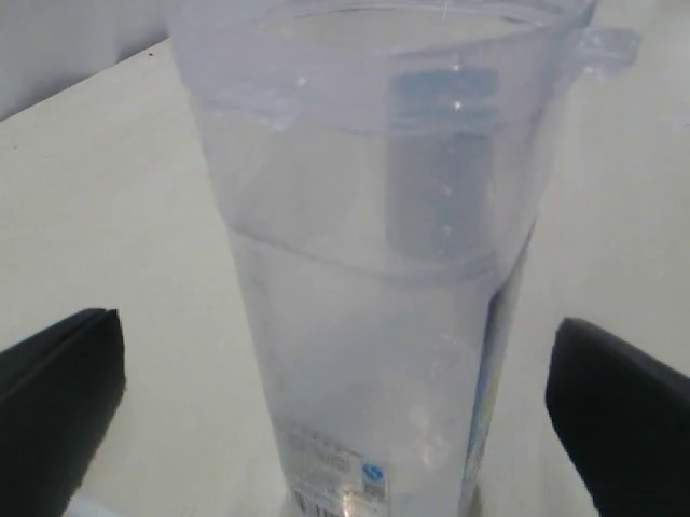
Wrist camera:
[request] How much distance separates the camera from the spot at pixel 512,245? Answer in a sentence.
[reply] I'd say 304 mm.
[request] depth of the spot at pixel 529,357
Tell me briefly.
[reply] 238 mm.
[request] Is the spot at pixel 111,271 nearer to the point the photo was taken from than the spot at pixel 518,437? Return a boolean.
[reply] false
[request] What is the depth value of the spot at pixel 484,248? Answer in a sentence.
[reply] It's about 303 mm away.
